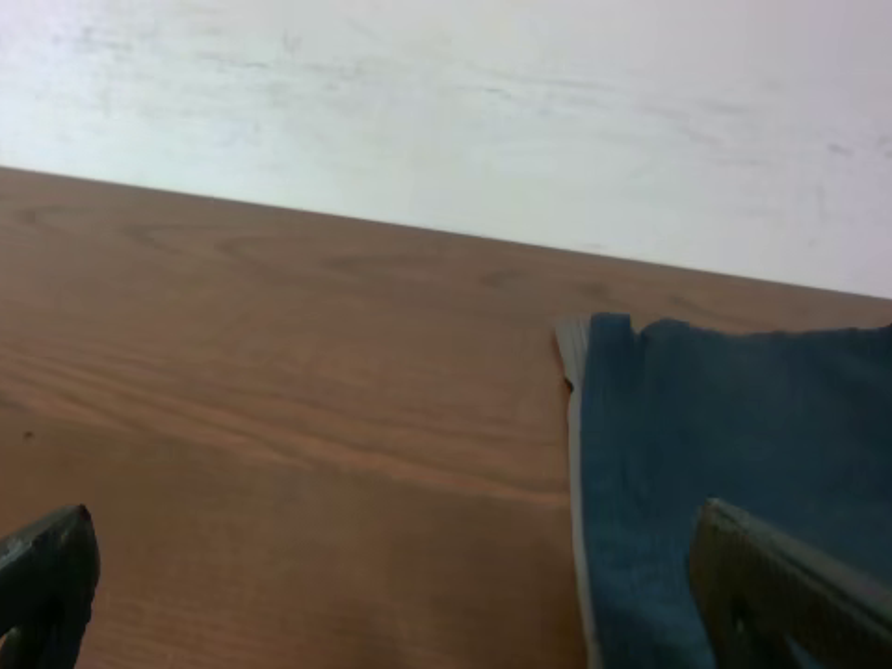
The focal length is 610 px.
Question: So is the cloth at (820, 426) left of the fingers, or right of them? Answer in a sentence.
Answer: Relative to the end effector, the cloth at (820, 426) falls on the right.

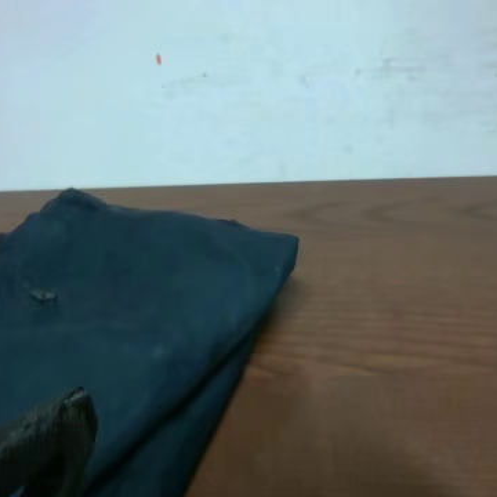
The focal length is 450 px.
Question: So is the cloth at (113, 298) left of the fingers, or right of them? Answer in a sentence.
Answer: Relative to the end effector, the cloth falls on the left.

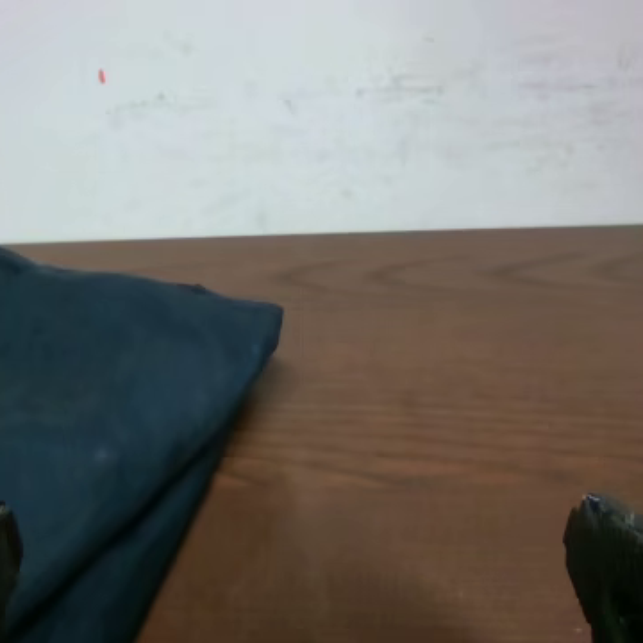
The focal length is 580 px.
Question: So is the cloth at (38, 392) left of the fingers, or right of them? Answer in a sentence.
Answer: Relative to the end effector, the cloth falls on the left.

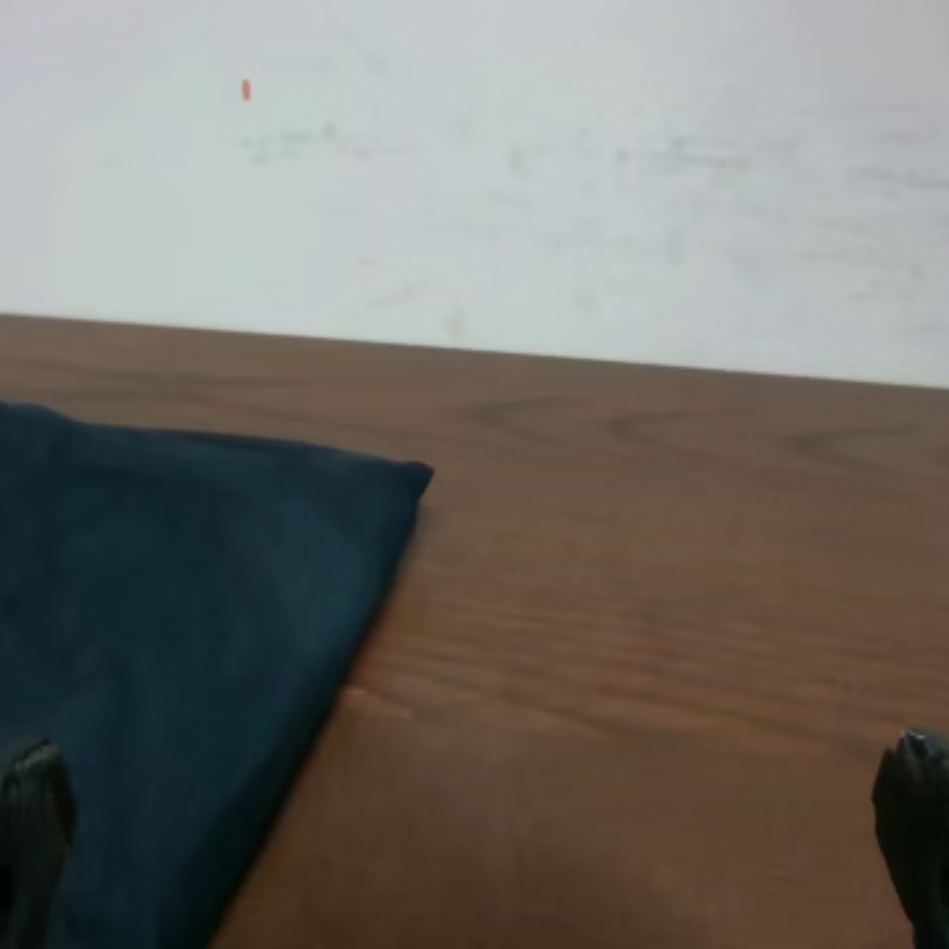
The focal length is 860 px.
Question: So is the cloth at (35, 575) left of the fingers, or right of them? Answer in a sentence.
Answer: Relative to the end effector, the cloth falls on the left.

